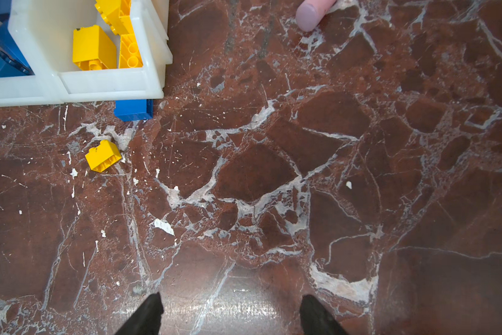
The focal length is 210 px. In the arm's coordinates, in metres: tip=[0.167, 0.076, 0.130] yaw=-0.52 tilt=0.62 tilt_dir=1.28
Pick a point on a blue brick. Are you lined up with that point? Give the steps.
Blue brick: at (1, 16)
Spot straight below the gripper: (245, 253)
Gap right in the image ≈ -0.272 m
Gap up in the image ≈ 0.250 m
Image right, in the arm's axes = (cos(yaw), sin(yaw)) = (cos(-0.52), sin(-0.52)) = (0.868, -0.497)
Image up, in the arm's axes = (-sin(yaw), cos(yaw)) = (0.497, 0.868)
Move = gap right · image right + gap up · image up = -0.272 · (0.868, -0.497) + 0.250 · (0.497, 0.868) = (-0.112, 0.352) m
Goal = tip + move = (0.167, 0.076) + (-0.112, 0.352) = (0.055, 0.428) m
Length of the move = √((-0.112)² + 0.352²) = 0.369 m
Lined up (within 0.02 m)? 0.369 ≥ 0.02, so no
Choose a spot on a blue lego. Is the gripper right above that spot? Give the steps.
Blue lego: at (132, 110)
Spot straight below the gripper: (245, 253)
Gap right in the image ≈ -0.127 m
Gap up in the image ≈ 0.149 m
Image right, in the arm's axes = (cos(yaw), sin(yaw)) = (cos(-0.52), sin(-0.52)) = (0.868, -0.497)
Image up, in the arm's axes = (-sin(yaw), cos(yaw)) = (0.497, 0.868)
Move = gap right · image right + gap up · image up = -0.127 · (0.868, -0.497) + 0.149 · (0.497, 0.868) = (-0.036, 0.192) m
Goal = tip + move = (0.167, 0.076) + (-0.036, 0.192) = (0.131, 0.268) m
Length of the move = √((-0.036)² + 0.192²) = 0.195 m
Lined up (within 0.02 m)? 0.195 ≥ 0.02, so no
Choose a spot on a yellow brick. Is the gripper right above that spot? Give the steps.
Yellow brick: at (93, 46)
Spot straight below the gripper: (245, 253)
Gap right in the image ≈ -0.164 m
Gap up in the image ≈ 0.212 m
Image right, in the arm's axes = (cos(yaw), sin(yaw)) = (cos(-0.52), sin(-0.52)) = (0.868, -0.497)
Image up, in the arm's axes = (-sin(yaw), cos(yaw)) = (0.497, 0.868)
Move = gap right · image right + gap up · image up = -0.164 · (0.868, -0.497) + 0.212 · (0.497, 0.868) = (-0.037, 0.266) m
Goal = tip + move = (0.167, 0.076) + (-0.037, 0.266) = (0.130, 0.342) m
Length of the move = √((-0.037)² + 0.266²) = 0.269 m
Lined up (within 0.02 m)? 0.269 ≥ 0.02, so no
